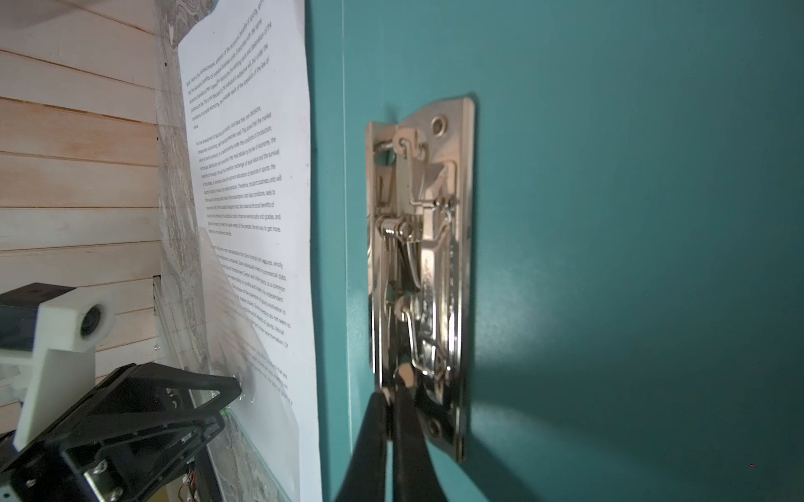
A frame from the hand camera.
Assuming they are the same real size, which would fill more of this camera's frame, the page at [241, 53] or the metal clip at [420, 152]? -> the metal clip
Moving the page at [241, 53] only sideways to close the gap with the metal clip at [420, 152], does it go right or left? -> right
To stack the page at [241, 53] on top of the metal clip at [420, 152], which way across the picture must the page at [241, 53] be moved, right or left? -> right
